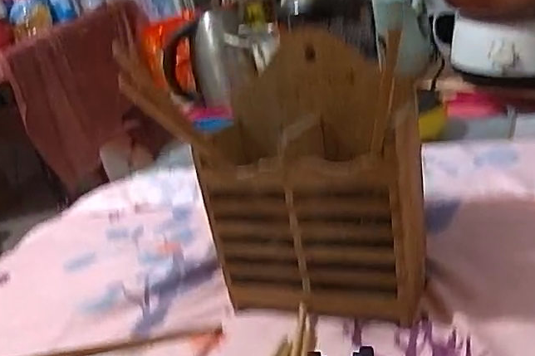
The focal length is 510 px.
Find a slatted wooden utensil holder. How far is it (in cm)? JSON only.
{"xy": [315, 175], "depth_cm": 31.5}
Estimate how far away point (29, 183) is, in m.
2.303
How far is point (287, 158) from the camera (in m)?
0.319
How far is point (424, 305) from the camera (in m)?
0.355
